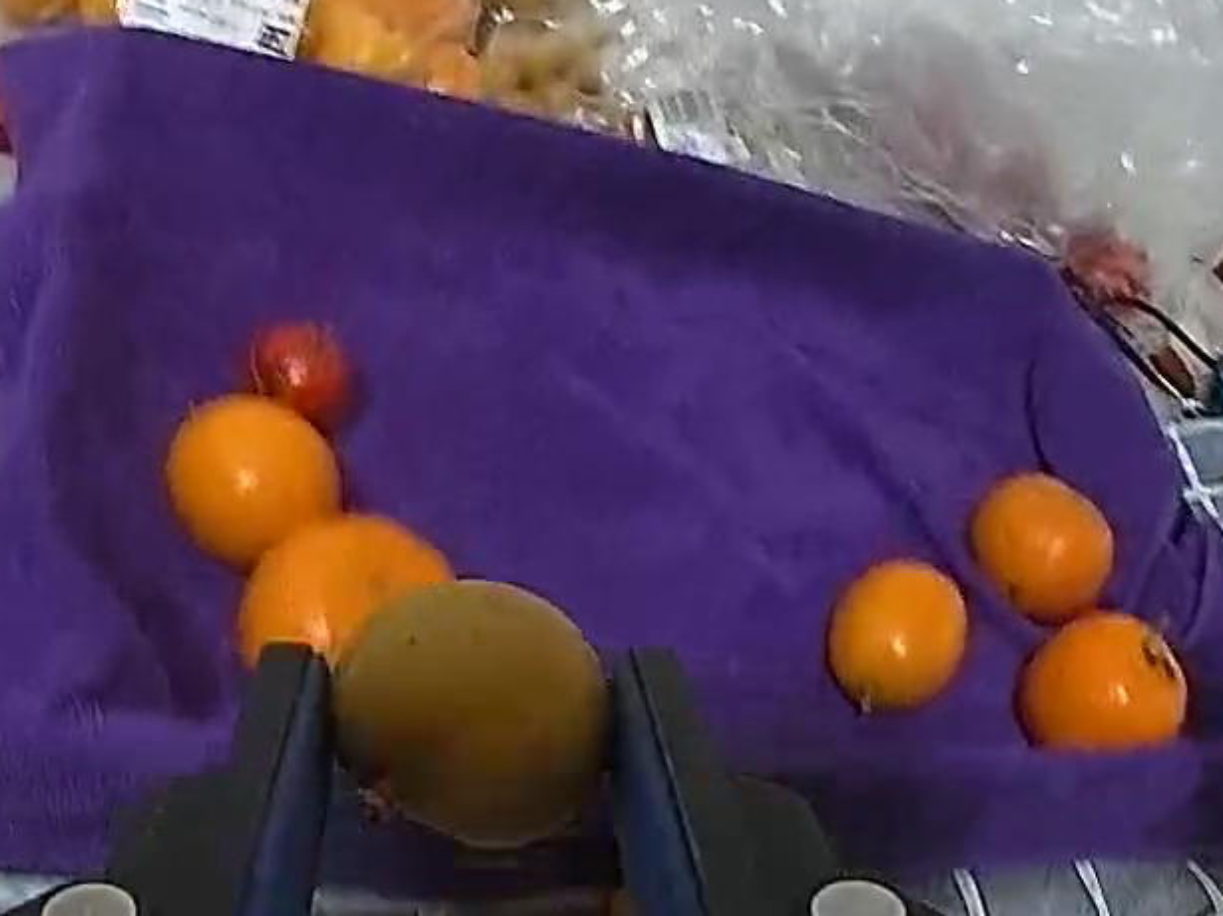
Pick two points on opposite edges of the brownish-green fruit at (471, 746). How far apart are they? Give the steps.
Real size ~ 2.6 cm
Edges: (471, 580), (471, 849)
Size in pixels = 849 - 580 = 269 px
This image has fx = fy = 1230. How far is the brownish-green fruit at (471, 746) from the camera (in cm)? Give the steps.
Distance from the camera = focal length * real size / size in pixels = 1230 * 2.6 / 269 = 11.9 cm
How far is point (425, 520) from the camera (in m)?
0.263
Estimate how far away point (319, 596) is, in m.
0.203
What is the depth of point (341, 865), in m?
0.190
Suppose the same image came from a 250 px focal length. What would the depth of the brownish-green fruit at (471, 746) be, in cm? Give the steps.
Distance from the camera = focal length * real size / size in pixels = 250 * 2.6 / 269 = 2.4 cm
